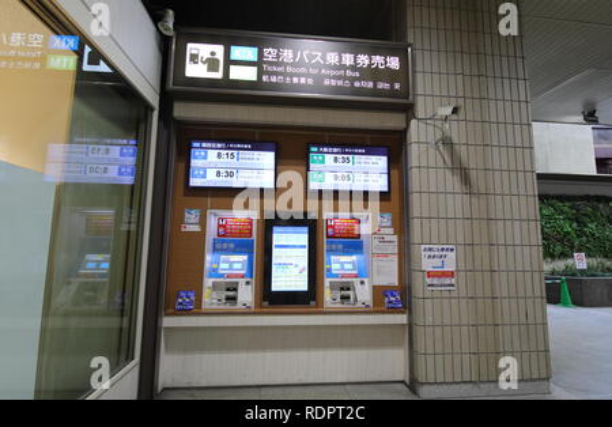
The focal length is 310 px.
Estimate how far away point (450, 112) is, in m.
2.773
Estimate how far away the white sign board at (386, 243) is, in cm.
319.3
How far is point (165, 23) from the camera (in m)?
2.756
